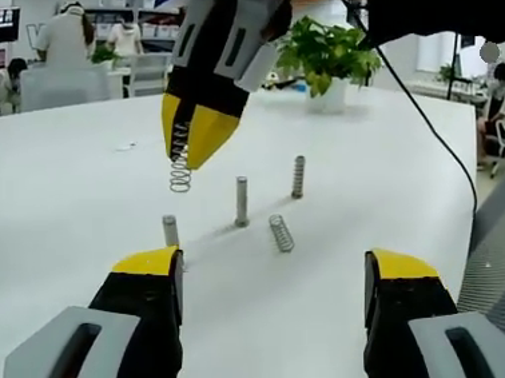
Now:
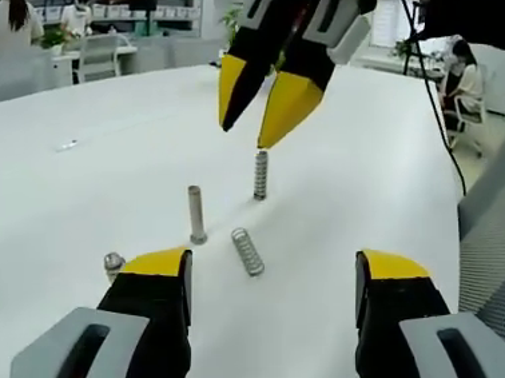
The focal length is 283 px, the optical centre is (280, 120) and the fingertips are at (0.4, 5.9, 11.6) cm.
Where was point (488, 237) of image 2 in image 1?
[496, 244]
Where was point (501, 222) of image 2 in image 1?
out of view
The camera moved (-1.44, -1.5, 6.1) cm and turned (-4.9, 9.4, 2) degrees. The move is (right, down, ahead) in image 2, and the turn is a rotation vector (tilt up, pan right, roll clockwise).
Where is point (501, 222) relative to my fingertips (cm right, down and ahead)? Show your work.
Same point in image 1: out of view, so can't triangulate
Depth by eye ≈ 22.3 cm
Right of the camera ≈ 24.2 cm
Down from the camera ≈ 11.1 cm
From the fingertips = (right, down, depth) - fingertips = (24.2, 11.1, 22.3) - (0.4, 5.9, 11.6) = (23.8, 5.2, 10.7) cm
Is that point where the fingertips would close? no
